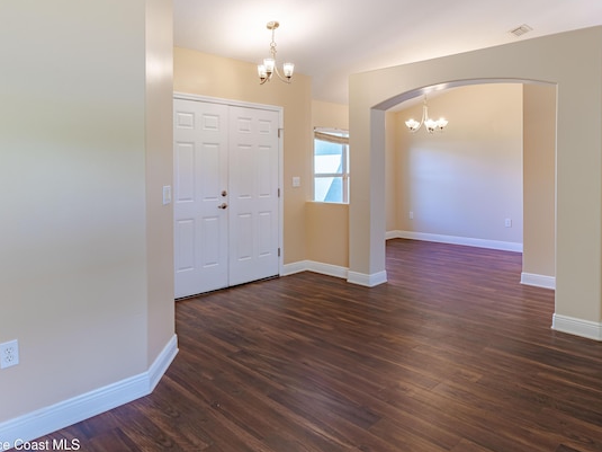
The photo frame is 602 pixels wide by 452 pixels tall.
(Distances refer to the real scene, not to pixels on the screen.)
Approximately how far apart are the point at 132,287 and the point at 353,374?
149 cm

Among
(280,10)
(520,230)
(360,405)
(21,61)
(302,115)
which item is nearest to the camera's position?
(21,61)

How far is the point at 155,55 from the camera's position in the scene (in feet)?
8.02

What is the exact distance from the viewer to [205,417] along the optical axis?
2159 mm

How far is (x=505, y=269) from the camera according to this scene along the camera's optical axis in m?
5.71

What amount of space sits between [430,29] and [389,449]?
184 inches

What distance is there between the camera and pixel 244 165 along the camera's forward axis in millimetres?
4776

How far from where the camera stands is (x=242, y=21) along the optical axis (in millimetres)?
3967

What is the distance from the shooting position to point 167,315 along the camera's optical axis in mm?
2784

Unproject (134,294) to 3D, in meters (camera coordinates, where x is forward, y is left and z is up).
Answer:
(2.32, 0.96, -0.40)

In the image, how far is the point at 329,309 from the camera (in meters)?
3.99

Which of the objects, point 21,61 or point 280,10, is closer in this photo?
point 21,61

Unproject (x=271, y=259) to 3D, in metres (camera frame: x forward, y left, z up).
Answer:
(5.17, 0.38, -0.43)

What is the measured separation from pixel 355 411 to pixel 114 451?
4.00 feet

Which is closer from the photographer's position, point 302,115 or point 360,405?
point 360,405

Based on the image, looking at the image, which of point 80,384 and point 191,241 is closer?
point 80,384

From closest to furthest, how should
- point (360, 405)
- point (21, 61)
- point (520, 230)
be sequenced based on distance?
point (21, 61), point (360, 405), point (520, 230)

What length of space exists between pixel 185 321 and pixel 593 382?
302cm

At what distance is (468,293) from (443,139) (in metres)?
4.34

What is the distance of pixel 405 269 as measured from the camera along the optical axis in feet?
18.8

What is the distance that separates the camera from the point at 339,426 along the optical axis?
6.88ft

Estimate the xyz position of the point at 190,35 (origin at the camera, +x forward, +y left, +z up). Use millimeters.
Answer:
(3980, 1088, 1871)

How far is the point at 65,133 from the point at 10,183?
347 millimetres
